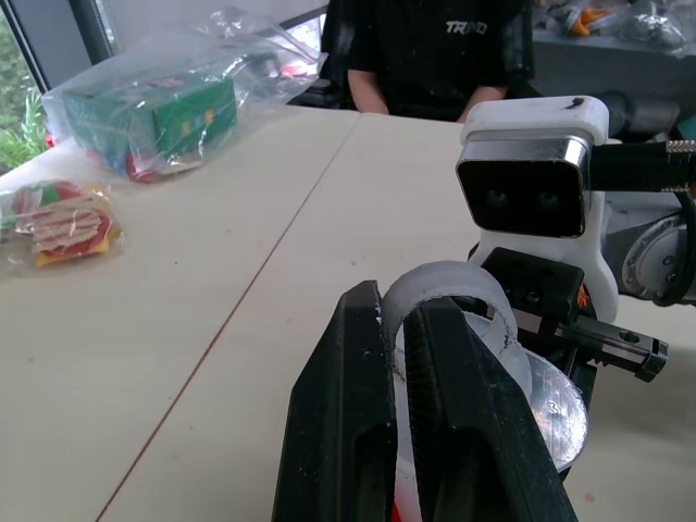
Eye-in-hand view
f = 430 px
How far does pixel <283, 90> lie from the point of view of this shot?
That's 64.7 cm.
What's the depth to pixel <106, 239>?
Approximately 40.5 cm.
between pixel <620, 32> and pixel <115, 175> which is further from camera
Pixel <620, 32> is the more distant one.
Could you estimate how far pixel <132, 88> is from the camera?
Pixel <132, 88> sits about 51.9 cm away.
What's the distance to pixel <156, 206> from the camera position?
Estimated at 47.6 cm.
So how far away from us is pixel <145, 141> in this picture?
About 48.4 cm from the camera.
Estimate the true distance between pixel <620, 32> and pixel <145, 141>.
Estimated: 134.5 cm.
